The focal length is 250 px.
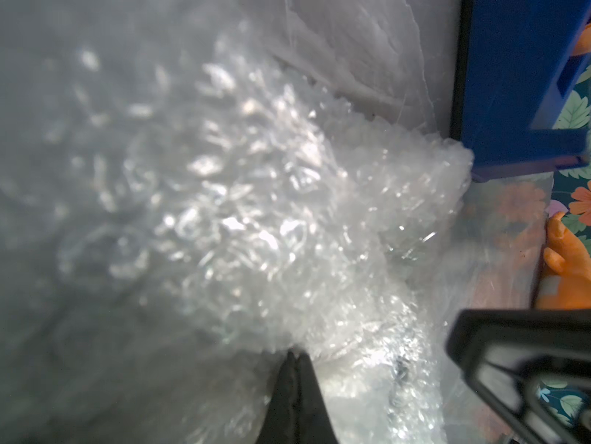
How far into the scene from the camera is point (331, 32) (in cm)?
10.2

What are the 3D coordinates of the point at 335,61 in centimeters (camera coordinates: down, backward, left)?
(-6.3, -10.3, -1.7)

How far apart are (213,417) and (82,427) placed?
0.117ft

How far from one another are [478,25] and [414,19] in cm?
6.7

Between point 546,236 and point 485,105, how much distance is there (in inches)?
18.85

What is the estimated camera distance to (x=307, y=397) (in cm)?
7.2

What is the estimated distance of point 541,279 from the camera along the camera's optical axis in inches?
17.58

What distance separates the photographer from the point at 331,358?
10.4 centimetres

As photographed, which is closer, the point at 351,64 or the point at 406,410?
the point at 351,64

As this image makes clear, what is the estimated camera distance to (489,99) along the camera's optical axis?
16.0cm

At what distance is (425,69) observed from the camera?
149 mm

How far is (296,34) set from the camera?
9.2cm

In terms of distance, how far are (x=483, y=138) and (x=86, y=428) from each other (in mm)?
230

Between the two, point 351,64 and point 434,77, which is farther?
point 434,77

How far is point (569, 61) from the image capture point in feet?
0.505

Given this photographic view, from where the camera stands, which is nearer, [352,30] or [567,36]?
[352,30]

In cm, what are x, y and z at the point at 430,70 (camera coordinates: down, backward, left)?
(-8.9, -15.3, -8.6)
